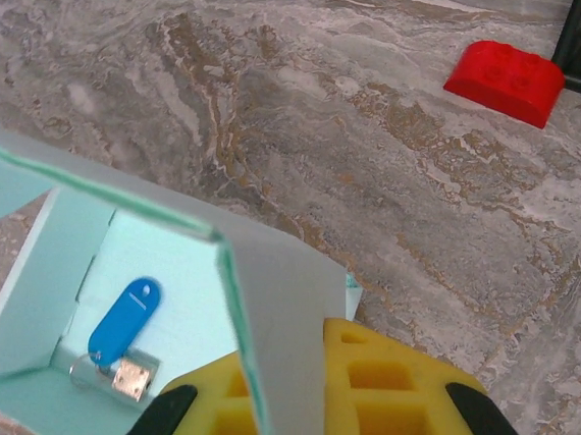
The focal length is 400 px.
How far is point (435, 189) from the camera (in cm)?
22.9
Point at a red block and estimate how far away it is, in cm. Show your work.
Location: (496, 75)
Endpoints: (460, 59), (556, 98)
Apparent size = sqrt((556 - 460)^2 + (98 - 59)^2) = 104 px
True size: about 5.9 cm
Distance from the camera = focal length * true size / apparent size = 400 * 5.9 / 104 = 22.7 cm
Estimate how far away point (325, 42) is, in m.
0.28
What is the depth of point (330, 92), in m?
0.26
